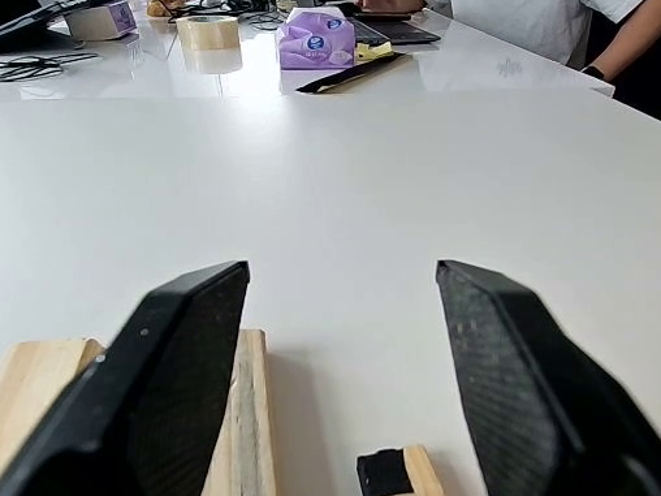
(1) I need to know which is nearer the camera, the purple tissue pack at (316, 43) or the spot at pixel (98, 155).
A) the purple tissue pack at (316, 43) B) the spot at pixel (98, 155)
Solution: B
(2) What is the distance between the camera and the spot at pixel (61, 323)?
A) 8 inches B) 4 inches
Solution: A
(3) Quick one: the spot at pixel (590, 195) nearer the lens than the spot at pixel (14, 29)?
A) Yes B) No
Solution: A
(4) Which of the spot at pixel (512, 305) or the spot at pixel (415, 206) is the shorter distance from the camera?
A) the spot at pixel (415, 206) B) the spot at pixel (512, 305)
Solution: B
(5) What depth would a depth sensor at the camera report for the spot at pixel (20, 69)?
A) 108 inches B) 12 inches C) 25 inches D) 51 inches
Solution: C
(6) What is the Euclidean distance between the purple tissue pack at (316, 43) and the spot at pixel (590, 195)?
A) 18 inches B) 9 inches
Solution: A
